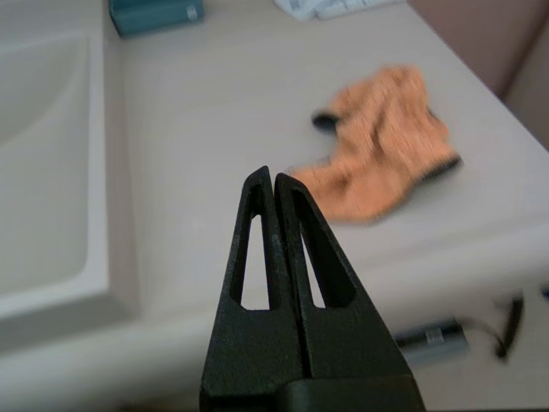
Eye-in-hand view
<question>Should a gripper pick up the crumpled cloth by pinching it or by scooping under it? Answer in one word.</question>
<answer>Pinching</answer>
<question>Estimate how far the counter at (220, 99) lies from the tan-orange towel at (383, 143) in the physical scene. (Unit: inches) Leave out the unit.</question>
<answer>7.5</answer>
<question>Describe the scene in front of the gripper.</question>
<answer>A black two-fingered gripper points toward a pale countertop with a crumpled orange cloth on it. A white sink or basin is on the left, and a teal object sits near the top edge of the view. Below the counter's front edge, a blurry grey and black object with a cable is visible.</answer>
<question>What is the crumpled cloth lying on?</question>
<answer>The pale countertop</answer>
